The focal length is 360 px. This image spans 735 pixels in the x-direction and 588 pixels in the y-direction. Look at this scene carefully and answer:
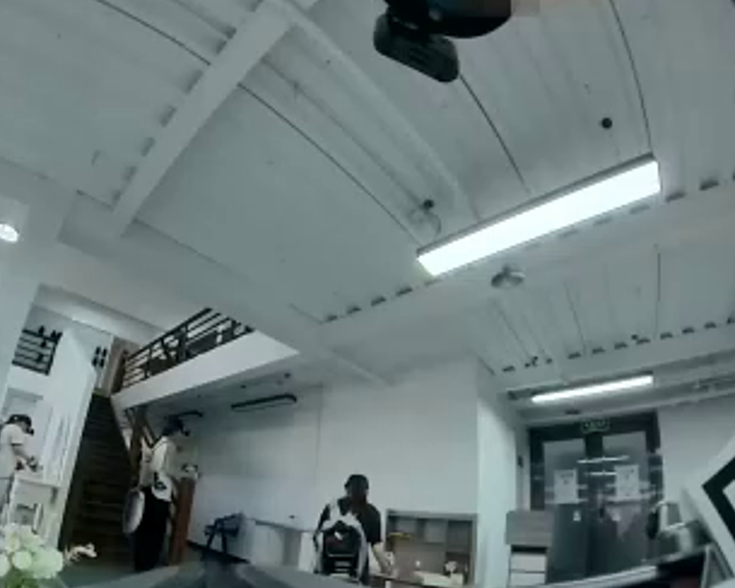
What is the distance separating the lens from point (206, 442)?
4.70 meters

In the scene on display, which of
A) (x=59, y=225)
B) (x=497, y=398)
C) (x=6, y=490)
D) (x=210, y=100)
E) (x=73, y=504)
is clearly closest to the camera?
(x=210, y=100)

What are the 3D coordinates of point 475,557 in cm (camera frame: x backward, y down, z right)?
(-281.5, 216.0, 112.2)

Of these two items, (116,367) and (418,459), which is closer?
(418,459)

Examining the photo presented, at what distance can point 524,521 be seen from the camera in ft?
9.62

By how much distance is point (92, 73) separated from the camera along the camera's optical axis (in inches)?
51.96

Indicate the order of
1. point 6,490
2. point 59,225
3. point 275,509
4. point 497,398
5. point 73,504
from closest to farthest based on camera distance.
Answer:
point 59,225
point 6,490
point 73,504
point 275,509
point 497,398

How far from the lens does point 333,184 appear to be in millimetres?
2103

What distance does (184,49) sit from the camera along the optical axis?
53.99 inches

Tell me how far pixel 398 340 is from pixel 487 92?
240.3cm

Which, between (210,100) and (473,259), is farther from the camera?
(473,259)

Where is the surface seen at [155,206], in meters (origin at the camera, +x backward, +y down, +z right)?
(-2.031, -0.613, -1.248)

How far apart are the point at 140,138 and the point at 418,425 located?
3.42 m

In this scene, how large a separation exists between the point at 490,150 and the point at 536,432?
4722 millimetres

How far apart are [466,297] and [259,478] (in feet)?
10.69

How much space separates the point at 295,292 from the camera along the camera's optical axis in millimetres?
2972

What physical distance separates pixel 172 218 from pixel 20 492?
119.86 inches

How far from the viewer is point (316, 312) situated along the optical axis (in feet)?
10.62

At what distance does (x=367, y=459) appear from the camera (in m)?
3.70

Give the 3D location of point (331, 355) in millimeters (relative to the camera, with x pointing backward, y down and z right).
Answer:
(-3419, 563, -317)

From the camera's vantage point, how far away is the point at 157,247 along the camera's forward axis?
2196 millimetres

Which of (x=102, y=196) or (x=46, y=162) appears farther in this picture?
(x=102, y=196)

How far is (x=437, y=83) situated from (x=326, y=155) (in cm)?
62.6
